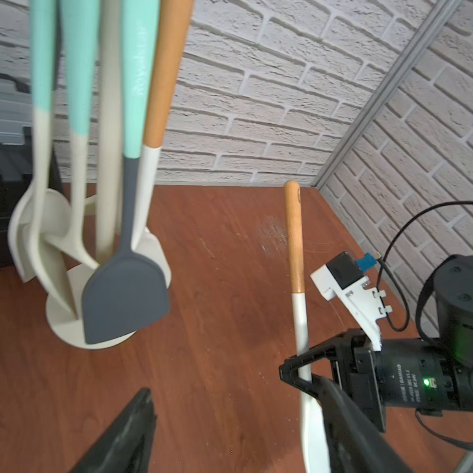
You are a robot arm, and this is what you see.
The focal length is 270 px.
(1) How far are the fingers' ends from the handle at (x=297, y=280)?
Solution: 208 mm
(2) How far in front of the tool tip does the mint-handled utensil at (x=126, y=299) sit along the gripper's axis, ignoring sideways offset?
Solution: 167 mm
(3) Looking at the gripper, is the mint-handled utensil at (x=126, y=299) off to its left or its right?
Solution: left
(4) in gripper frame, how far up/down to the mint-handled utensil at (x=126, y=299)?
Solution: 90 mm down
